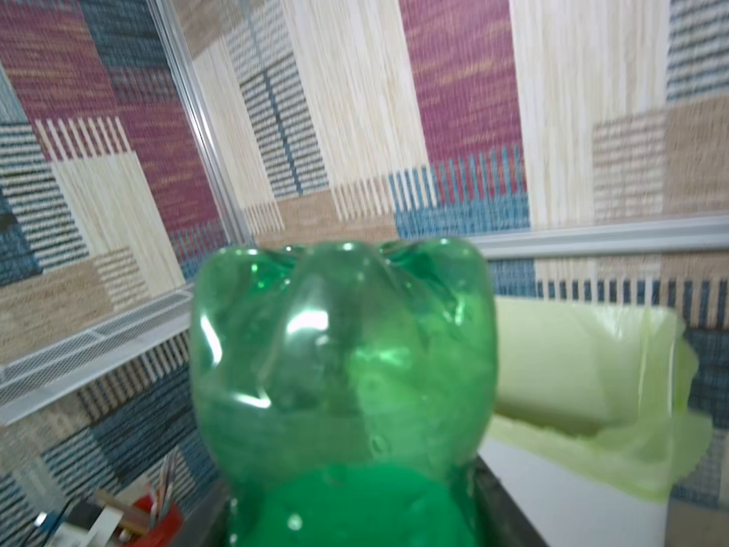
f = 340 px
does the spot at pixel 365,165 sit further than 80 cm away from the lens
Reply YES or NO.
NO.
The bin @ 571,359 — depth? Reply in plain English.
Estimated at 42.7 cm.
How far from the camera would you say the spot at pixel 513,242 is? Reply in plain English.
48.4 cm from the camera.
